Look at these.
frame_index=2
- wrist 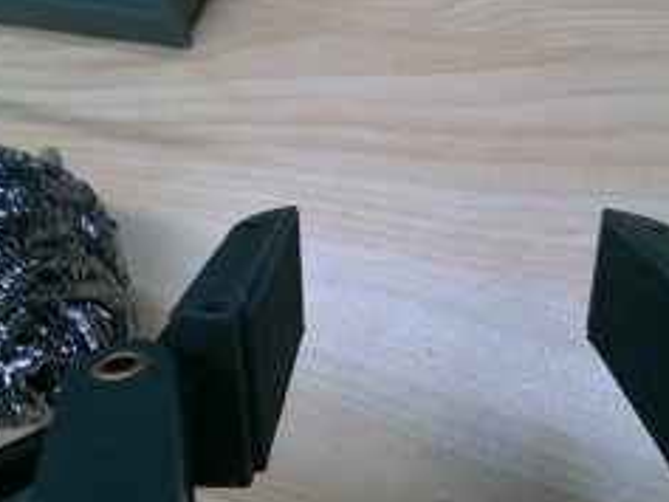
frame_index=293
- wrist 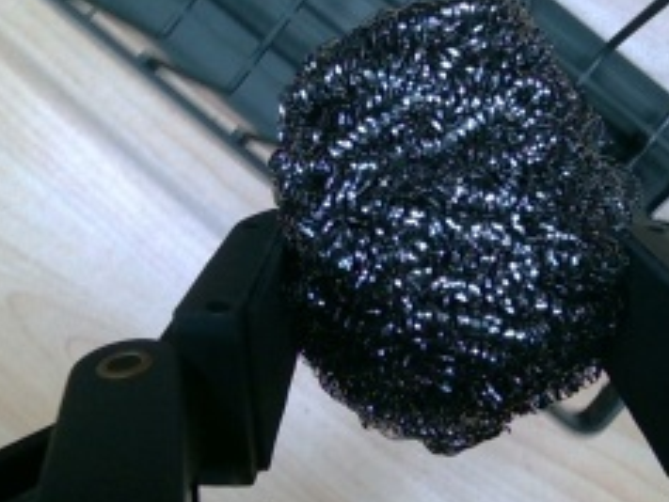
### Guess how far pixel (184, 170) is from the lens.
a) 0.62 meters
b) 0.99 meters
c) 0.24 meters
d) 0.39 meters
c

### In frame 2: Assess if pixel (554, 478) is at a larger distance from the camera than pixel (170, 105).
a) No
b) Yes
a

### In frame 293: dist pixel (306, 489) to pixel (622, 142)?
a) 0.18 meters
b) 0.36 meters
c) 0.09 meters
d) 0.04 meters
a

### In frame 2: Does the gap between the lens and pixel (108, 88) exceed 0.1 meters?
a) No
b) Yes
b

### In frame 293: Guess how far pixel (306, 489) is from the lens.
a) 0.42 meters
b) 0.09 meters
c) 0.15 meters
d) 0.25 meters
d

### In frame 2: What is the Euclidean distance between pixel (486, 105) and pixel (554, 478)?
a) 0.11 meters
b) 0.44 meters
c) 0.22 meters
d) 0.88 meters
a

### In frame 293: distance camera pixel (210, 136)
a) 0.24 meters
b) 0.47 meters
a

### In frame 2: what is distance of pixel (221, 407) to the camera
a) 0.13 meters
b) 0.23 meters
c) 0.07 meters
c

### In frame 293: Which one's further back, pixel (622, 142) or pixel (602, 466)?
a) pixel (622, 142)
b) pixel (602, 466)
b

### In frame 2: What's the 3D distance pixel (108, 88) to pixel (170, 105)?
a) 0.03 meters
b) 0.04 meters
a

